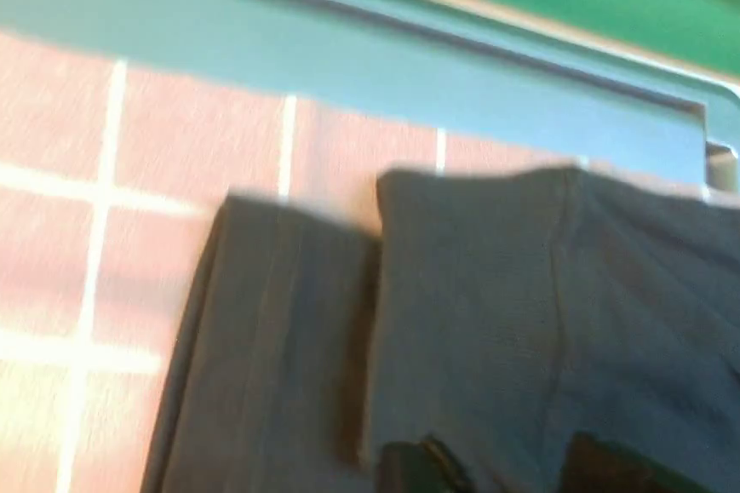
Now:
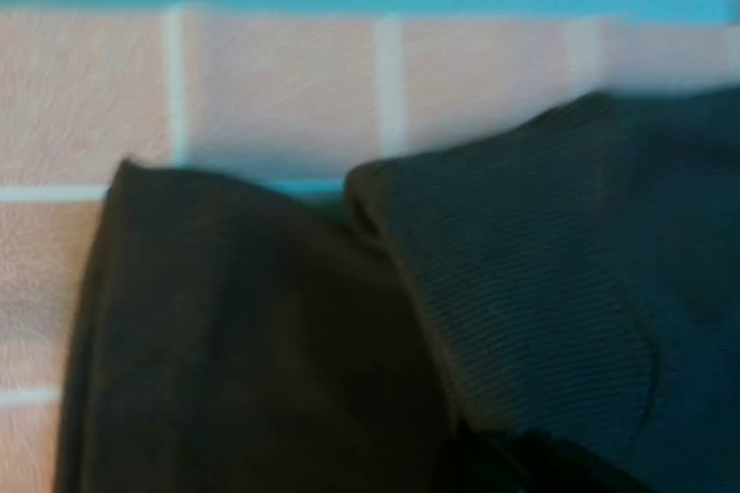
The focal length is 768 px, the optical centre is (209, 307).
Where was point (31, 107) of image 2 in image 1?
[184, 145]
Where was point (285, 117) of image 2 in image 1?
[360, 188]
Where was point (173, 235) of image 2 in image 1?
[268, 256]
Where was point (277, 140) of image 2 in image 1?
[351, 203]
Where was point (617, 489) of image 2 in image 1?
on the gripper
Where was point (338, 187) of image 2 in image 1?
hidden
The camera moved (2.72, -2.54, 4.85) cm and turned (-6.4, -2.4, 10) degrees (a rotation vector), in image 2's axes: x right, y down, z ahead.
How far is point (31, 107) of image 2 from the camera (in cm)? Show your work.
Match in image 1: (184, 145)
Lens distortion: small
Corrected for the turn = (184, 145) rotated by (6.4, 2.4, -10) degrees = (180, 58)
Shift in x = 180 - 31 = 149 px
Pixels from centre = 180 - 209 = -29 px
Depth = (focal length · move right - pixels from centre · move ahead) / shift = (768 · 2.72 - (-29) · 4.85) / 149 = (2088.96 - (-140.65)) / 149 = 2229.61 / 149 = 15.0 cm
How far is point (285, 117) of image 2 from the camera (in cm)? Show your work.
Match in image 1: (360, 188)
Lens distortion: small
Corrected for the turn = (360, 188) rotated by (6.4, 2.4, -10) degrees = (366, 69)
Shift in x = 366 - 285 = 81 px
Pixels from centre = 366 - 209 = 157 px
Depth = (focal length · move right - pixels from centre · move ahead) / shift = (768 · 2.72 - 157 · 4.85) / 81 = (2088.96 - 761.45) / 81 = 1327.51 / 81 = 16.4 cm
